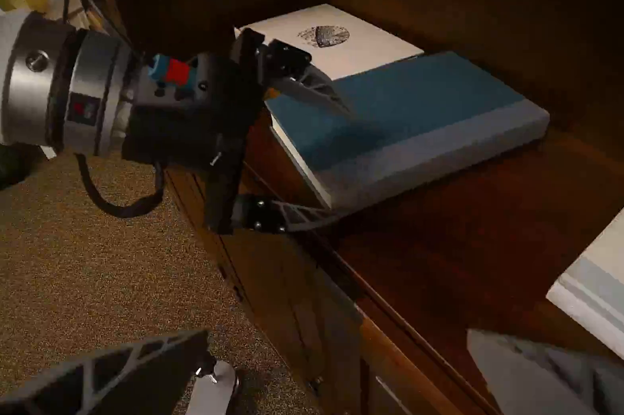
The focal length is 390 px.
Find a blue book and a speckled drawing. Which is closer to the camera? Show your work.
Blue book: pixel (434, 115), depth ≈ 36.5 cm
Speckled drawing: pixel (317, 35), depth ≈ 51.2 cm
Depths: 36.5 < 51.2
Closer to the camera: blue book
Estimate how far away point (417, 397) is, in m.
0.260
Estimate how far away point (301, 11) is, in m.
0.578
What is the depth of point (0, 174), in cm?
156.4
